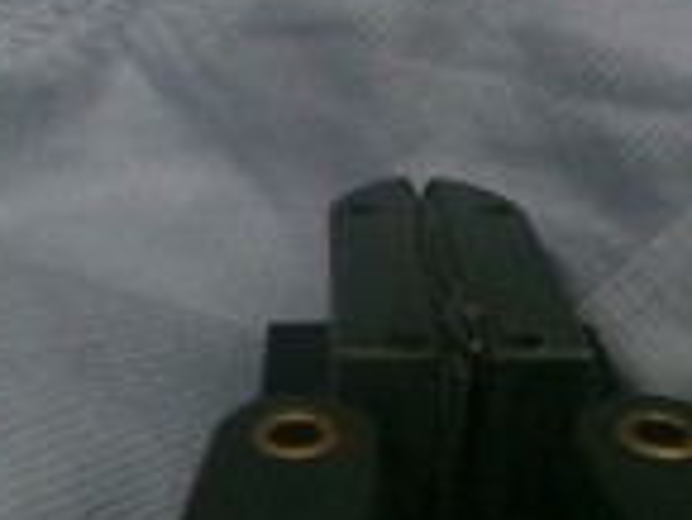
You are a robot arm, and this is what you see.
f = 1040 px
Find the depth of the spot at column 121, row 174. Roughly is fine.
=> 11 cm.
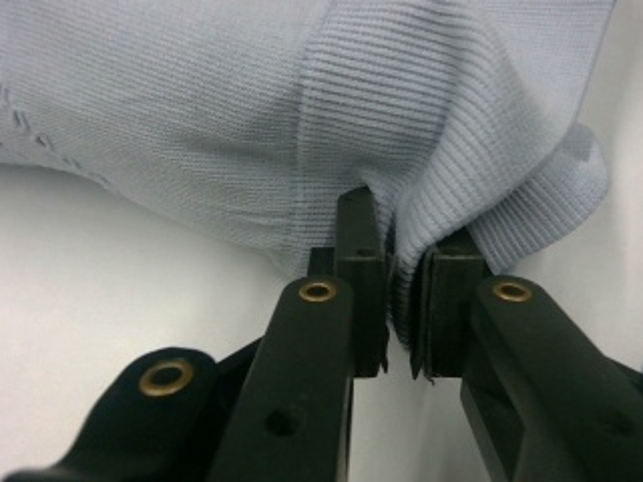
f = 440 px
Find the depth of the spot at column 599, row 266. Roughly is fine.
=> 10 cm.
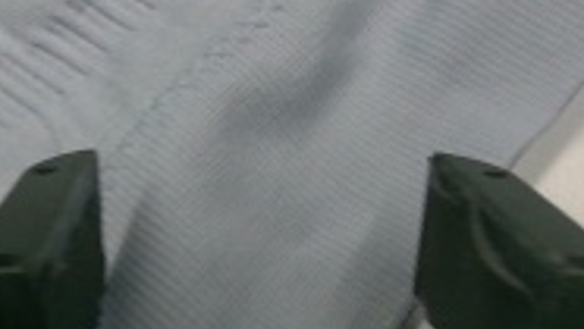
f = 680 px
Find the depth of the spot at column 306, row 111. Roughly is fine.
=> 12 cm.
